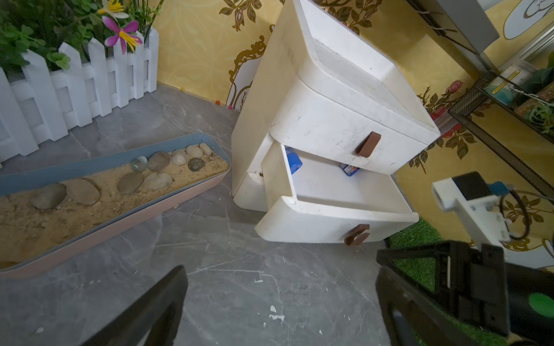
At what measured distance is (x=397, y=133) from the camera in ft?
0.908

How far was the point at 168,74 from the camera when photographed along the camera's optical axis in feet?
1.522

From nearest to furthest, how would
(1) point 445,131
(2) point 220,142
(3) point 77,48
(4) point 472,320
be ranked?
(4) point 472,320 < (3) point 77,48 < (2) point 220,142 < (1) point 445,131

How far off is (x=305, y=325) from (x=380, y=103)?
30.4 centimetres

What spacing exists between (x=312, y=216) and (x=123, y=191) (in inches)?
9.17

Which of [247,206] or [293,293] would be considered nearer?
[293,293]

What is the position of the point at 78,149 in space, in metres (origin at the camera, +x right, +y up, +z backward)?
(-0.288, 0.024, -0.277)

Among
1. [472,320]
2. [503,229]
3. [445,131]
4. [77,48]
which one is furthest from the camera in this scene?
[445,131]

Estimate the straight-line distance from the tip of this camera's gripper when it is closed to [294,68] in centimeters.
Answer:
20.0

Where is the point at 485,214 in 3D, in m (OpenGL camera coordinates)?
(0.230, -0.049, -0.214)

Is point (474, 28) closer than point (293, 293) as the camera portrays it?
No

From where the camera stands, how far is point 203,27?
0.411 metres

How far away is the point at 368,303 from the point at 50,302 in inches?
17.24

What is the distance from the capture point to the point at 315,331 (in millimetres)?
284

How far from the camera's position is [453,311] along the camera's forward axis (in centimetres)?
18.8

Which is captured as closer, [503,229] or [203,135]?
[503,229]

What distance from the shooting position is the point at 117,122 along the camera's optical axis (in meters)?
0.332

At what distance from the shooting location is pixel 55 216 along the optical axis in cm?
20.2

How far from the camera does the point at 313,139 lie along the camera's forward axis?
0.258 meters

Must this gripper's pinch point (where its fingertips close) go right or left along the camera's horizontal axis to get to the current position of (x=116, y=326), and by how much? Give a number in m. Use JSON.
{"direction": "left", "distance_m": 0.053}

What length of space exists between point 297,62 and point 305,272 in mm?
304

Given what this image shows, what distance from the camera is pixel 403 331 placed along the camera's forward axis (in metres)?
0.077

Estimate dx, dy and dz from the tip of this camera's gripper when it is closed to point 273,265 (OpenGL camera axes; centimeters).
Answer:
(-0.9, -9.8, -21.8)

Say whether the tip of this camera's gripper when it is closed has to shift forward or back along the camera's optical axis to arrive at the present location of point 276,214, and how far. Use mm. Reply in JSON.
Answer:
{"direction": "forward", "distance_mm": 121}

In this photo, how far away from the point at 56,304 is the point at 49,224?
0.073m

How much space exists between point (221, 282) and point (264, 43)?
461 millimetres

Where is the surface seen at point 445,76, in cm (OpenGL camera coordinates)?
(51.3, 26.4, -59.4)
